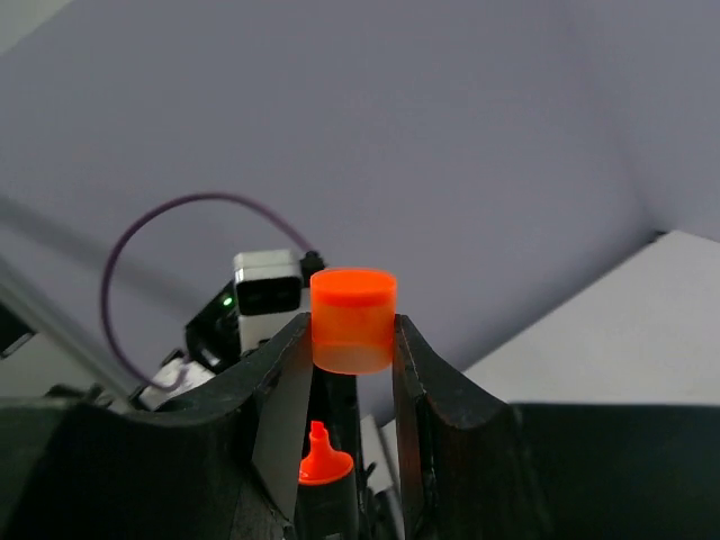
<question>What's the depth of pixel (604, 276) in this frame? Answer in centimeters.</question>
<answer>Its depth is about 88.2 centimeters.</answer>
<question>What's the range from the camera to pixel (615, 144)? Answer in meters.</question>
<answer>Looks like 0.851 meters.</answer>
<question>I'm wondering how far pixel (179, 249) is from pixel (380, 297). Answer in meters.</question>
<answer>Looks like 0.693 meters.</answer>
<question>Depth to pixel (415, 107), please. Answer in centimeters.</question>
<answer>About 75.1 centimeters from the camera.</answer>
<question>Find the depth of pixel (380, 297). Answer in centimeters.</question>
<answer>Somewhere near 12.9 centimeters.</answer>
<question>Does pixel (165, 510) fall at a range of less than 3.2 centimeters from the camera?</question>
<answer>no</answer>
